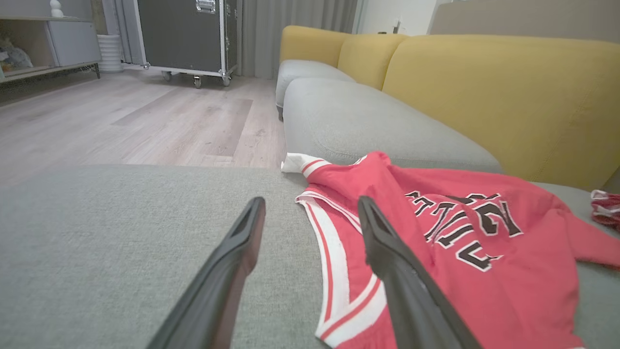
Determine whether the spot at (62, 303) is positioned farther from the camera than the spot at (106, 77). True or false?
false
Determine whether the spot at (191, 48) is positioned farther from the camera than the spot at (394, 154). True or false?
true
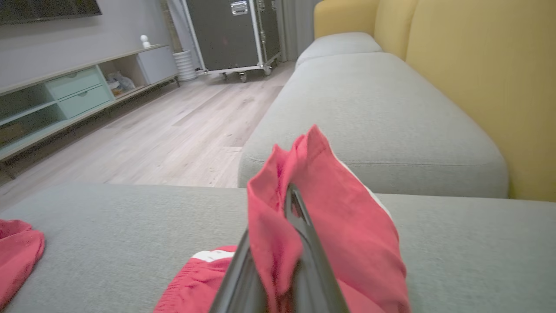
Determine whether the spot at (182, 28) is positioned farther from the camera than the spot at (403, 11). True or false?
true
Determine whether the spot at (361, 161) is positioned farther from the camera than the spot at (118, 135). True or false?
false
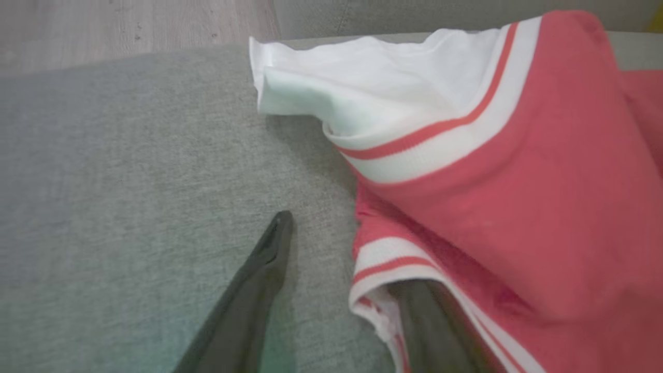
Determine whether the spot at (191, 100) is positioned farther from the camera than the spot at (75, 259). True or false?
true
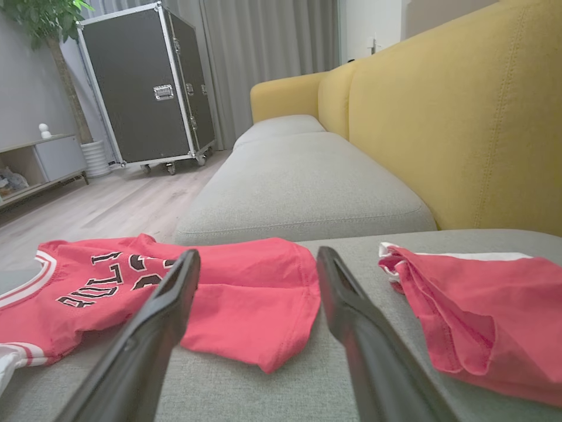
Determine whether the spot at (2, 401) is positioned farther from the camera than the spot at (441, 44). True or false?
false
